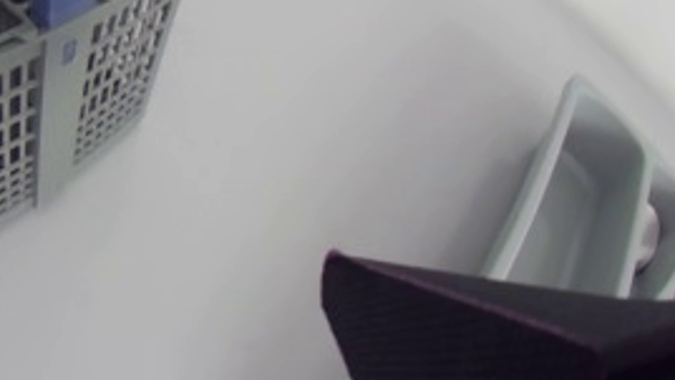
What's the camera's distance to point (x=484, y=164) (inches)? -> The depth is 15.5 inches.
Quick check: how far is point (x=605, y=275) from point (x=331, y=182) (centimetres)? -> Just about 18.5 centimetres.
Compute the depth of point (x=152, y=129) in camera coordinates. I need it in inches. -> Roughly 11.4 inches from the viewpoint.
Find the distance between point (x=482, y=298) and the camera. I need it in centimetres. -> Depth: 7.1 centimetres.
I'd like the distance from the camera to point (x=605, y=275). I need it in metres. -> Point (x=605, y=275) sits about 0.330 metres away.
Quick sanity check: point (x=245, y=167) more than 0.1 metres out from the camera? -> yep
